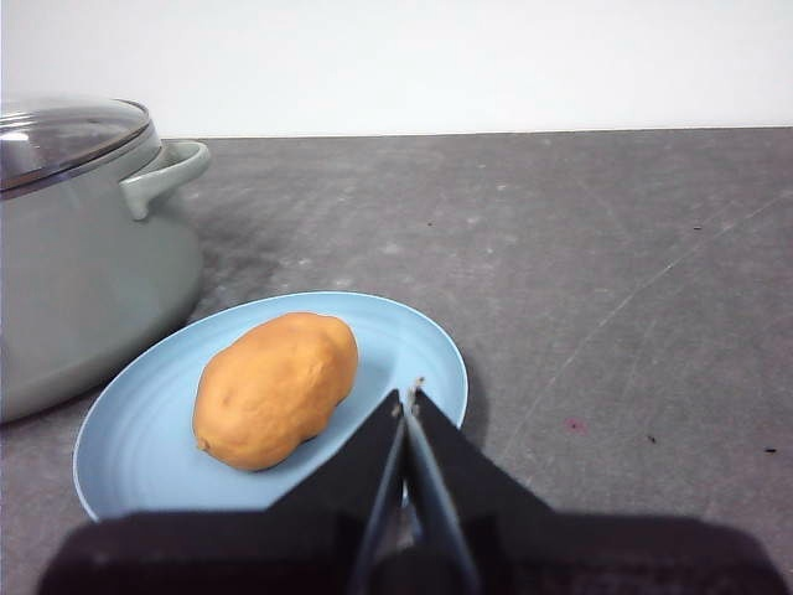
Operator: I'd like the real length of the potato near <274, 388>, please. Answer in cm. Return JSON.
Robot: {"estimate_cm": 9.4}
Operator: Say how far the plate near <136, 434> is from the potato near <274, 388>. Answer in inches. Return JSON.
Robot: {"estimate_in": 3.8}
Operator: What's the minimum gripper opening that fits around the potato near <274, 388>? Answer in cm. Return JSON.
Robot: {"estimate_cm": 6.2}
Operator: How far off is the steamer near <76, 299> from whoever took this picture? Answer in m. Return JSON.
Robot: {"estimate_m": 0.305}
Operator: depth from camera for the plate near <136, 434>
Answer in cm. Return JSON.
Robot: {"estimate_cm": 30.3}
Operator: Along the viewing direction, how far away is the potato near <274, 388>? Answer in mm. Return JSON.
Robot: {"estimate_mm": 263}
